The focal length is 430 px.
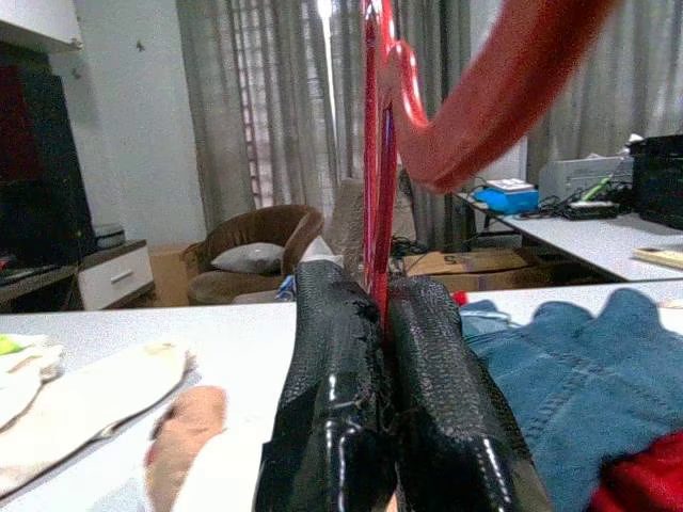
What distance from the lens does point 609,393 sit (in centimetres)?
27.1

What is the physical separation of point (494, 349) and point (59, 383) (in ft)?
1.632

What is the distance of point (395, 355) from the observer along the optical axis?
0.228ft

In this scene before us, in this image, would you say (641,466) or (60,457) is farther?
(60,457)

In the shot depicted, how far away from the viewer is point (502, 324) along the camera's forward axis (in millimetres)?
557

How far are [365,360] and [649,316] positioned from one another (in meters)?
0.391

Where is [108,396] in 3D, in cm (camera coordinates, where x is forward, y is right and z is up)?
(47.4, -26.0, -16.0)

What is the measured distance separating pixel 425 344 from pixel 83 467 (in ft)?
1.456

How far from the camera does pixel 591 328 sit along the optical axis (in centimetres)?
33.4

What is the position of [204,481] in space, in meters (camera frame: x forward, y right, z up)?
(0.268, -0.087, -0.144)

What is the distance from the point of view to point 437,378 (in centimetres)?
6.0

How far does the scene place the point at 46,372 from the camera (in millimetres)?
534

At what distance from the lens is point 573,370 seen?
0.292 m

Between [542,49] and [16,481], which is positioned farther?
[16,481]

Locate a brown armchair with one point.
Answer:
(257, 240)

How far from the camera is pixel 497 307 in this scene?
2.075ft

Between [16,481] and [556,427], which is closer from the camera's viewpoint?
[556,427]

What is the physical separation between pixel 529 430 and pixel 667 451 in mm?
73
